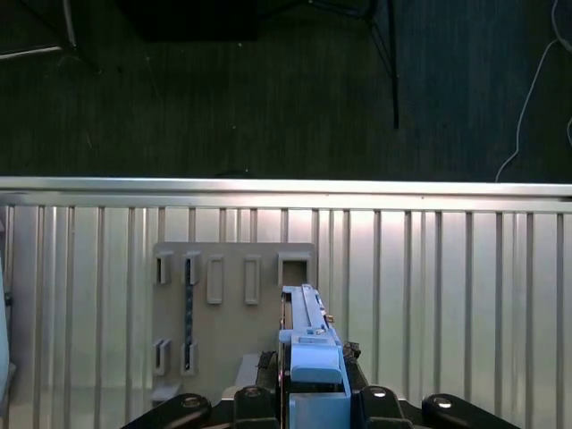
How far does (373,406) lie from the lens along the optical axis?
0.337 feet

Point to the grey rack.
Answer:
(235, 295)

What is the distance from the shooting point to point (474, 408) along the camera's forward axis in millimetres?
100

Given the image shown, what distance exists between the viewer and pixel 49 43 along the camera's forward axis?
1.124m

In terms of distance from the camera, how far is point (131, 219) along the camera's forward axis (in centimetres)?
45.7

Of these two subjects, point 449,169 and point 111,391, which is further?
point 449,169

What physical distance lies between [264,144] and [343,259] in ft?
2.908

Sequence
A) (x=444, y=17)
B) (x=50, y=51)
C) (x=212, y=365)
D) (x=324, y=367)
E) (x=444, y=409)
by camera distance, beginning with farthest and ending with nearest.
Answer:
(x=444, y=17) → (x=50, y=51) → (x=212, y=365) → (x=324, y=367) → (x=444, y=409)

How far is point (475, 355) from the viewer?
17.69 inches

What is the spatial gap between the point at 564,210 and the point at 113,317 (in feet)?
1.957

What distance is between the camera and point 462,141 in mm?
1281

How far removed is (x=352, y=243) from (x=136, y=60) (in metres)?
1.199

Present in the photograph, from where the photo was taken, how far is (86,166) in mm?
1277

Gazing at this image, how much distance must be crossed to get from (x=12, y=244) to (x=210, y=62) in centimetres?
101.5

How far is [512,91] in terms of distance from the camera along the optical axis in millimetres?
1293

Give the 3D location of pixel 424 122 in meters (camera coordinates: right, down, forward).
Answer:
(0.505, -0.347, 1.278)

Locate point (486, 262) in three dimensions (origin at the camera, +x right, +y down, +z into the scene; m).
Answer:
(0.258, 0.056, 0.451)

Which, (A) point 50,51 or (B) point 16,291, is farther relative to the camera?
(A) point 50,51
